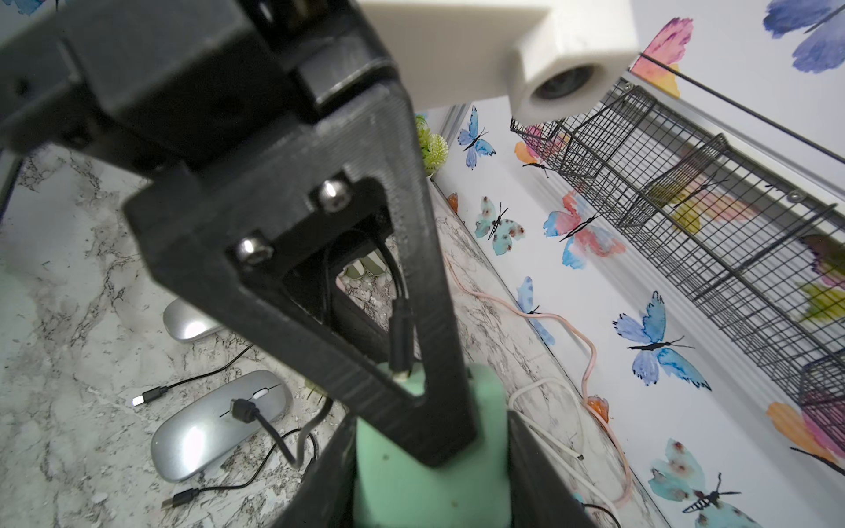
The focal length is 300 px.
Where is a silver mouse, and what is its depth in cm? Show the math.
Position in the image: (200, 431)
Edges: (201, 398), (234, 447)
Span in pixels = √((234 − 201)² + (447 − 398)²) = 59 px
Actual span ≈ 5.5 cm
Distance from the camera = focal length × actual span / span in pixels = 300 × 5.5 / 59 = 28.0 cm
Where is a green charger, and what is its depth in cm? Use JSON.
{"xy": [409, 493], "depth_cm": 7.4}
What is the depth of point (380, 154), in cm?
6.0
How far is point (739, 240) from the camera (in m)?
0.372
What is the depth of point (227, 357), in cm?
33.8
